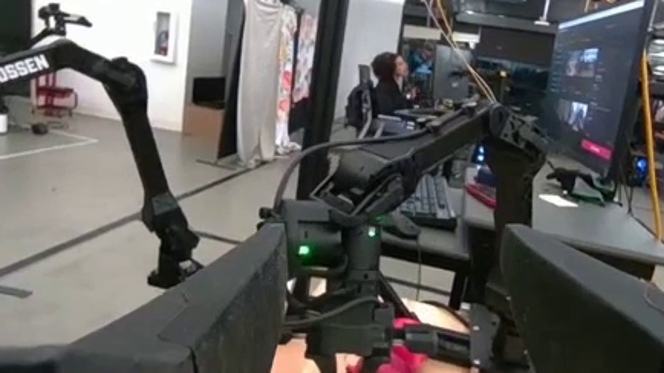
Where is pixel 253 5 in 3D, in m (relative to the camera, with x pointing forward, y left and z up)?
(4.951, 0.797, 1.840)

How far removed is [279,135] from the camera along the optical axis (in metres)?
5.458

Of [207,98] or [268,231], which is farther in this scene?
[207,98]

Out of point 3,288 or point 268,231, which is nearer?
point 268,231

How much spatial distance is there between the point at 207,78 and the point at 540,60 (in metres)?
3.737

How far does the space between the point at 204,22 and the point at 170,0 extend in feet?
1.355

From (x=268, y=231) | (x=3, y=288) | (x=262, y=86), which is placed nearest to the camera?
(x=268, y=231)

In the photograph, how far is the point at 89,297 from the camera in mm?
2406

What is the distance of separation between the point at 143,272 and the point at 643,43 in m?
2.517

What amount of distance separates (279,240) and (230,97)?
17.435 ft

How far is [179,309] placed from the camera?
0.230 ft

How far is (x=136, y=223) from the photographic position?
3319mm

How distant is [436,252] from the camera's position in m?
1.113

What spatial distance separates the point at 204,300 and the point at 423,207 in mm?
1239

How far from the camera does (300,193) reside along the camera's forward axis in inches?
31.80

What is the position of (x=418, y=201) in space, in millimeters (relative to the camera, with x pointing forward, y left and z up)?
(1344, -236, -38)

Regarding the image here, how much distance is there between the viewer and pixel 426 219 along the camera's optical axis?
1.231m

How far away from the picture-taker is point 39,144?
4771mm

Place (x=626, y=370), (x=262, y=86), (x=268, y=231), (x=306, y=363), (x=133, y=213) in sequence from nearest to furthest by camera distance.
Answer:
(x=626, y=370) → (x=268, y=231) → (x=306, y=363) → (x=133, y=213) → (x=262, y=86)

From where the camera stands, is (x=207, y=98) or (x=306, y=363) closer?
(x=306, y=363)

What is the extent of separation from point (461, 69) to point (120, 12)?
3.967 metres

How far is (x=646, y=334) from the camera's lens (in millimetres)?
61

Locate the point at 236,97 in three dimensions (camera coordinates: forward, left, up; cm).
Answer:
(519.3, 99.8, 94.2)
